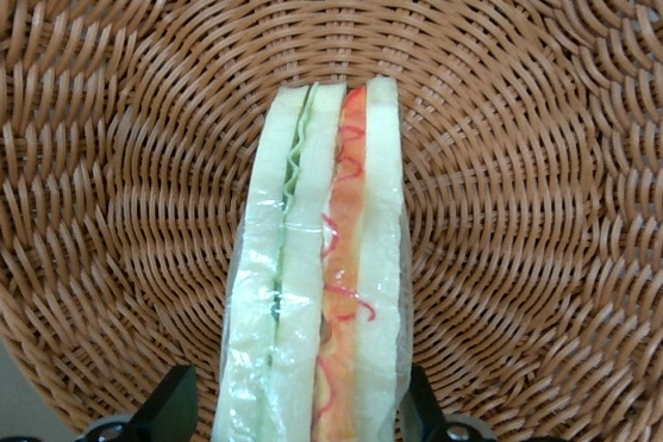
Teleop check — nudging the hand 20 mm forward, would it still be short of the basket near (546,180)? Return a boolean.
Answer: True
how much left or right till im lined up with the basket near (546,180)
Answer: Right by 10.1 cm.
